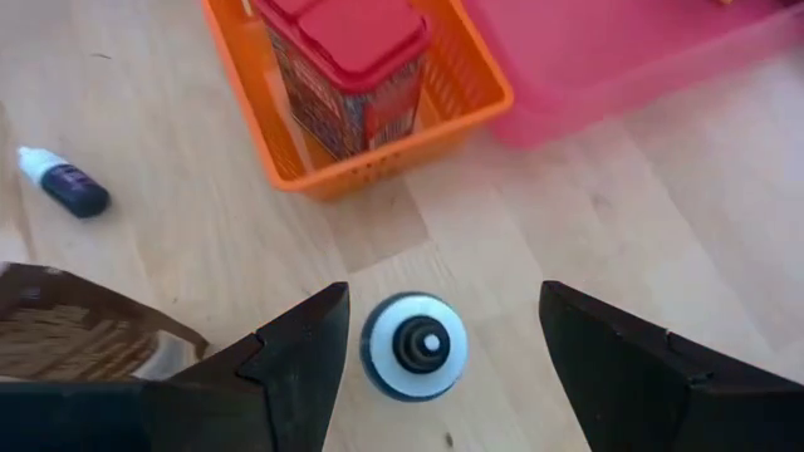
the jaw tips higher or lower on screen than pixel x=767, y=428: higher
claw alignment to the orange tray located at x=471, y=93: 22 mm right; 47 mm up
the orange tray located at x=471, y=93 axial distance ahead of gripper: 116 mm
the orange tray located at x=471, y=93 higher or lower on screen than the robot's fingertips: higher
